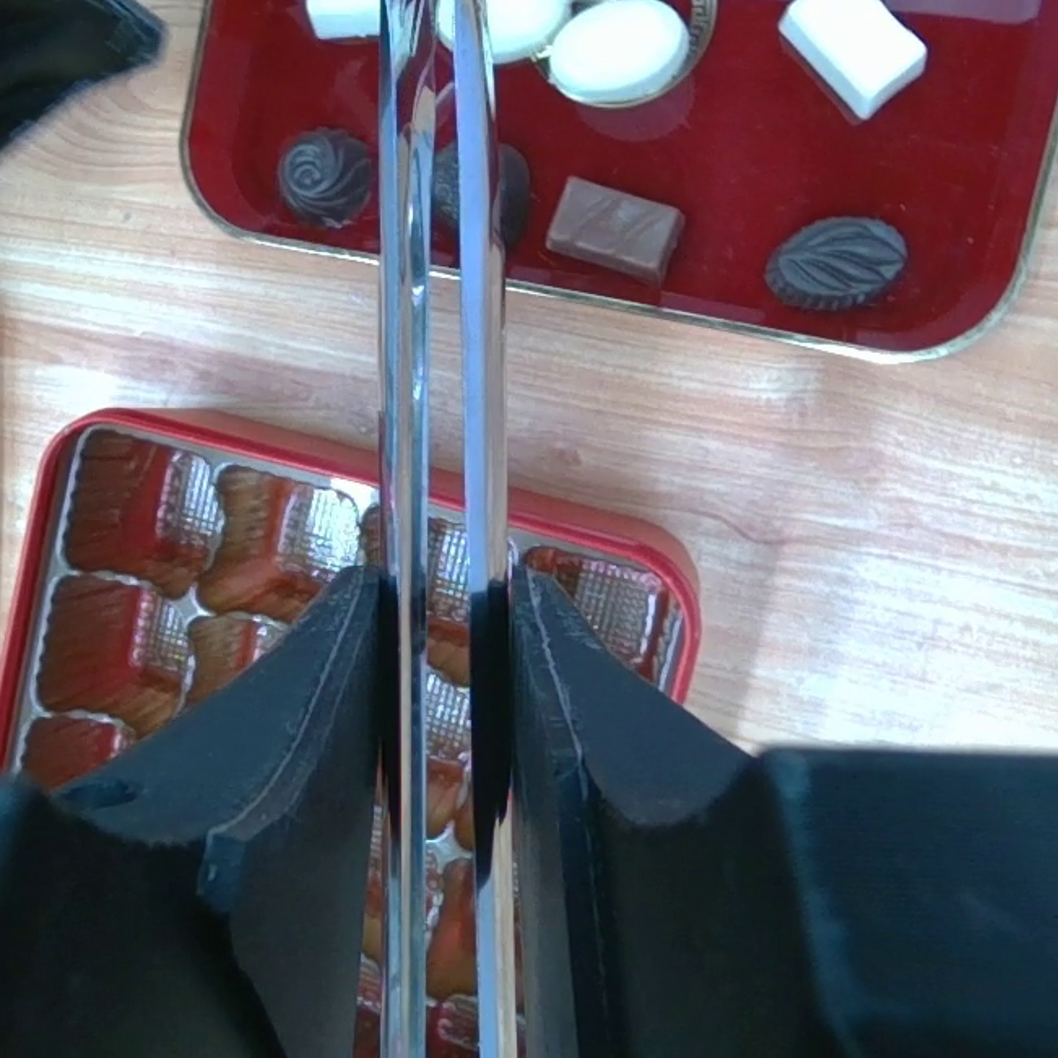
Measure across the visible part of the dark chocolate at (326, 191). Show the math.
Physical span ≈ 2.9 cm
Opposite edges: (326, 129), (326, 226)
Span in the image = 226 − 129 = 97 px
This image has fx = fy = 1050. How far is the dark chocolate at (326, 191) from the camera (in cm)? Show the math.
Depth = focal length × physical span ÷ span in the image = 1050 × 2.9 ÷ 97 = 31.4 cm
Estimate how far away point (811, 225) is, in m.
0.280
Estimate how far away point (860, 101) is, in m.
0.281
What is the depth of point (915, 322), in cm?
29.0
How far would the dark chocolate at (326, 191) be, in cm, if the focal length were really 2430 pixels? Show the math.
Depth = focal length × physical span ÷ span in the image = 2430 × 2.9 ÷ 97 = 72.6 cm
